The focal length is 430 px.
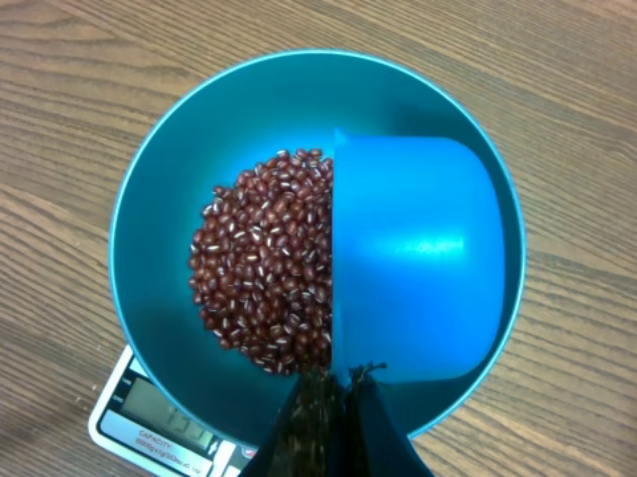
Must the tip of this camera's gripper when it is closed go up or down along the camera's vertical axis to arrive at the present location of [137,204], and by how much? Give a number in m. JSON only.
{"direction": "up", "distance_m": 0.048}

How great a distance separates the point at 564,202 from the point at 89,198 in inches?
12.31

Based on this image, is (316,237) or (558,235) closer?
(316,237)

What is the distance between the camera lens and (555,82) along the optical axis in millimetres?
298

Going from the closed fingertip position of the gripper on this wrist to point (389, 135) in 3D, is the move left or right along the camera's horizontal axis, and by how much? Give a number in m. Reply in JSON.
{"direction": "right", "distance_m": 0.031}

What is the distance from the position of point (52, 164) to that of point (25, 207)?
0.101 feet

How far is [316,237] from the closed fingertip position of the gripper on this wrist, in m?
0.126

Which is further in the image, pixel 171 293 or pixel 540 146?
pixel 540 146

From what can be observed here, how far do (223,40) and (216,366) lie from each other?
0.220m

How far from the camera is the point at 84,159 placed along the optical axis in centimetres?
28.5

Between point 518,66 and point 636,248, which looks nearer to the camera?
point 636,248

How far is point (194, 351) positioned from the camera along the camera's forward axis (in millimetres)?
199

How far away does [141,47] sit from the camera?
29.9cm

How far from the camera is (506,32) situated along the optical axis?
305 millimetres

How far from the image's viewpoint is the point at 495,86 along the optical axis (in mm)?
297

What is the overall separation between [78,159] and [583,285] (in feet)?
1.111

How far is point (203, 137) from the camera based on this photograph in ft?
0.672

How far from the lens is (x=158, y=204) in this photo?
0.198 m

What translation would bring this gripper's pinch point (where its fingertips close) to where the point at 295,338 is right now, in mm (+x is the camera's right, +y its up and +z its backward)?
(-17, -14, -115)

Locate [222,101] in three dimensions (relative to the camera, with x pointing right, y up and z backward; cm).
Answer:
(-4.3, 6.2, -19.6)

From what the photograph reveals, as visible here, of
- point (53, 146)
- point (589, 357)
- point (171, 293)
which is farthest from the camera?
point (53, 146)

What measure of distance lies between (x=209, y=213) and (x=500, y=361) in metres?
0.198

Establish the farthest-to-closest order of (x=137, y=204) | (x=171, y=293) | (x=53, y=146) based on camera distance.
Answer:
(x=53, y=146)
(x=171, y=293)
(x=137, y=204)

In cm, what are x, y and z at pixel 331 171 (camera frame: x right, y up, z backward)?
(0.7, 3.7, -23.5)

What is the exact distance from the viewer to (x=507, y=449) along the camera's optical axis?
256mm

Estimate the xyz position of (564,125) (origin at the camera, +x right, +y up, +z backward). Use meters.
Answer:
(0.175, 0.081, -0.293)

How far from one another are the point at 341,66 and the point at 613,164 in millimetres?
221
